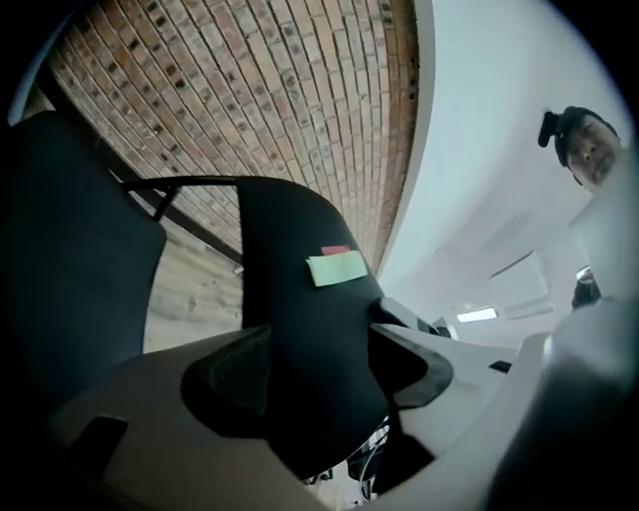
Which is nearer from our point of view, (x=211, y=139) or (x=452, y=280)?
(x=211, y=139)

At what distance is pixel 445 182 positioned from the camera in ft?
2.88

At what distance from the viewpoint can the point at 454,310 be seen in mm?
2521

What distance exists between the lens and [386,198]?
3.485 feet

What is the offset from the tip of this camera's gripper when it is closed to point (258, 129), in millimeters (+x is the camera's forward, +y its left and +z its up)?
(363, 248, 539)

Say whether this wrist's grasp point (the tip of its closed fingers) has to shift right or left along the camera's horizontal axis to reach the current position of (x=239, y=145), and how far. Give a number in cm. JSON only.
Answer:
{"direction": "left", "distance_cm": 33.4}

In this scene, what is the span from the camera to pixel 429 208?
3.666ft

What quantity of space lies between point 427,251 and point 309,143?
2.54m

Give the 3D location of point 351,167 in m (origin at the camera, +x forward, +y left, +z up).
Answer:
(0.762, -0.181, 0.472)

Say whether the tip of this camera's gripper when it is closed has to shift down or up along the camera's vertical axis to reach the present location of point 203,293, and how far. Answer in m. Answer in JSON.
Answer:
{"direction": "down", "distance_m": 0.170}

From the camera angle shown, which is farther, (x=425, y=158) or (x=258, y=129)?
(x=425, y=158)

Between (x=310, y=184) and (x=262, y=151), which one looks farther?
(x=310, y=184)

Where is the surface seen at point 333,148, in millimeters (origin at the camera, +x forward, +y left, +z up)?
(644, -71, 504)

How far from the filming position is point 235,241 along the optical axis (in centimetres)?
93.3

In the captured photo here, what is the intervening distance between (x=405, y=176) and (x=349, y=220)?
52.5 cm

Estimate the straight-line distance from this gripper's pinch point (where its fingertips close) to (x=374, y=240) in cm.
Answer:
158.2

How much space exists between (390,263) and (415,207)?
3.795 feet

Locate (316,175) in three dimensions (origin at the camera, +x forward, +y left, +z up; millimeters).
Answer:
(742, 17, 406)

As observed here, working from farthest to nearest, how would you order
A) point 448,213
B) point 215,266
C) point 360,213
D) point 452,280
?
point 452,280 → point 448,213 → point 360,213 → point 215,266

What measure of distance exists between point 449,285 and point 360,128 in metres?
3.29

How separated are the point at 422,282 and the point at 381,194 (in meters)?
3.47

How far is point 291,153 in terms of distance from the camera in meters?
0.60

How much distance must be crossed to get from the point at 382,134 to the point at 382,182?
33.3 centimetres

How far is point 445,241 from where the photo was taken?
2172 millimetres

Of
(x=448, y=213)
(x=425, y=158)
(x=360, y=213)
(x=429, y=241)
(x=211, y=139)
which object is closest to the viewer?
(x=211, y=139)

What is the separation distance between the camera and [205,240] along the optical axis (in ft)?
2.66

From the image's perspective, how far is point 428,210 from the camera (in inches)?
44.85
